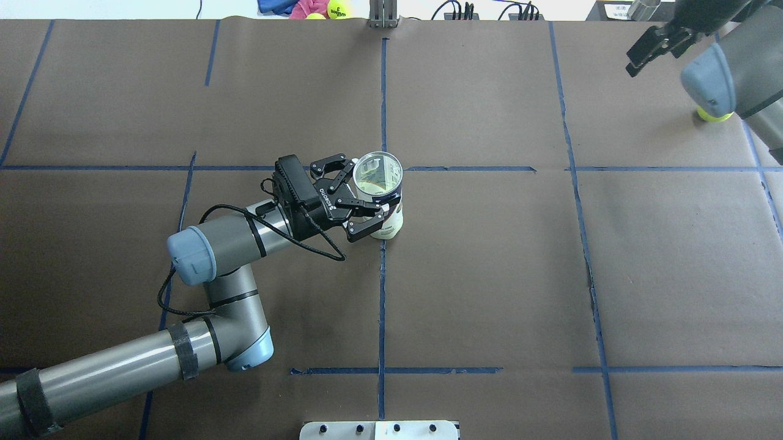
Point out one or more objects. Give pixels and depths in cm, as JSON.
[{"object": "blue cloth", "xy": [279, 7], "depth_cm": 117.3}, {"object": "aluminium frame post", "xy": [382, 13], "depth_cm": 98.8}, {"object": "yellow spare tennis ball", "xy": [336, 9], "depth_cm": 112.3}, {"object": "small metal cup", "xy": [639, 10], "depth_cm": 107.5}]
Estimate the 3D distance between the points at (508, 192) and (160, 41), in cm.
88.4
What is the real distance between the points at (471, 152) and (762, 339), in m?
0.641
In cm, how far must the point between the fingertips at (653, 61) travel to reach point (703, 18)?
13.9
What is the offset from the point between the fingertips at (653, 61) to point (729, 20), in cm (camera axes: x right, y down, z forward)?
0.2, 0.6, -16.2
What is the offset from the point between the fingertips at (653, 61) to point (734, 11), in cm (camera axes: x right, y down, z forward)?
0.0, -0.1, -17.3
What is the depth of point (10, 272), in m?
0.804
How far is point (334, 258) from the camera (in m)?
0.824
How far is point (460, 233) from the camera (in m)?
0.849
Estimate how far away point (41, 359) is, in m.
0.756
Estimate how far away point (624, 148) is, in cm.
92.3
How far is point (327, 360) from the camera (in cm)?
76.2
